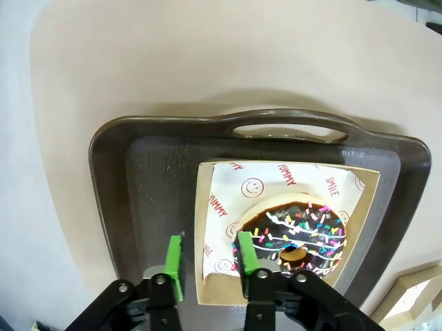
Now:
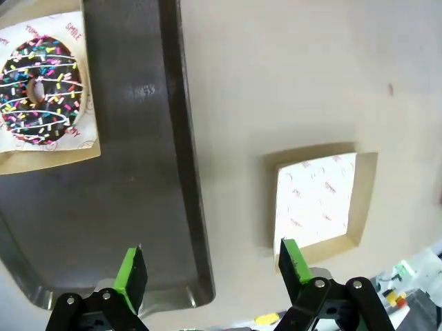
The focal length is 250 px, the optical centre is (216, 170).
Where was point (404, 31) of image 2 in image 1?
out of view
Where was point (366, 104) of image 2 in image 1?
out of view
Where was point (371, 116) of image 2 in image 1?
out of view
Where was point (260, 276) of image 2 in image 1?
out of view
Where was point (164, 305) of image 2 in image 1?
out of view
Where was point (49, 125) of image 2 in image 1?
hidden
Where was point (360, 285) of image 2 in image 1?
on the gripper
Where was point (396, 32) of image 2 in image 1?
out of view
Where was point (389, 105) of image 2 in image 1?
out of view
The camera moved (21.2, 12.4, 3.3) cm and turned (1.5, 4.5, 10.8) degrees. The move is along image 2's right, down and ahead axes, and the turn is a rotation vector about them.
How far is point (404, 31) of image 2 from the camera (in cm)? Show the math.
In image 1: out of view, so can't triangulate
Depth ≈ 23.6 cm
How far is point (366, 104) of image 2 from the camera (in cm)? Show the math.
In image 1: out of view, so can't triangulate
Depth ≈ 26.7 cm
